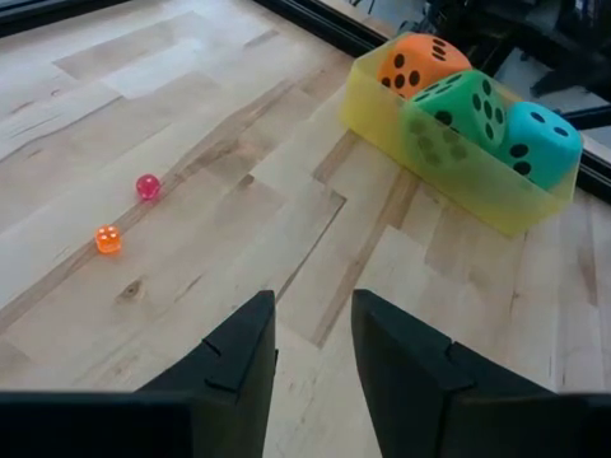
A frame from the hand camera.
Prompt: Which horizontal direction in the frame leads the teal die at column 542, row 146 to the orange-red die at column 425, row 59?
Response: Left

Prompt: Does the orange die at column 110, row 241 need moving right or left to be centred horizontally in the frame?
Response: Right

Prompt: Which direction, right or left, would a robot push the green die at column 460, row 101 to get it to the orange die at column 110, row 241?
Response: Left

